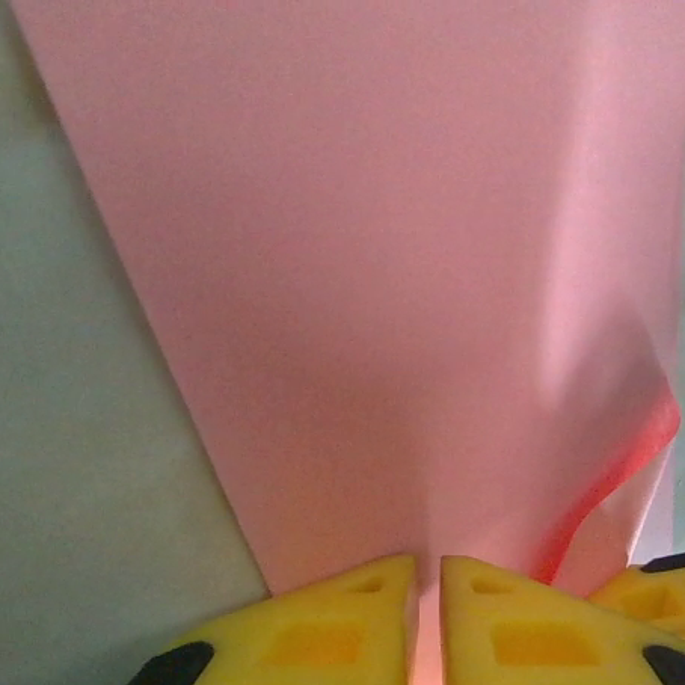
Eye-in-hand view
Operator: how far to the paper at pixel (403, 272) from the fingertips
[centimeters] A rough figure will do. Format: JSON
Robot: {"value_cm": 5}
